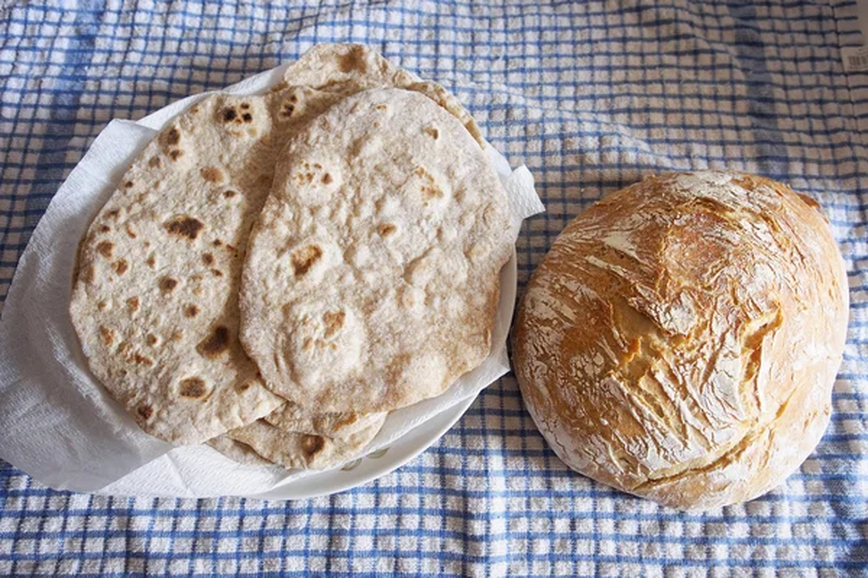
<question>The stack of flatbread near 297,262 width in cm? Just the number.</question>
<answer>25.9</answer>
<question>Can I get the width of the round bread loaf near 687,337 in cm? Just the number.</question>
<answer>20.6</answer>
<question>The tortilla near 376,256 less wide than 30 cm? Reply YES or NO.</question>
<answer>YES.</answer>
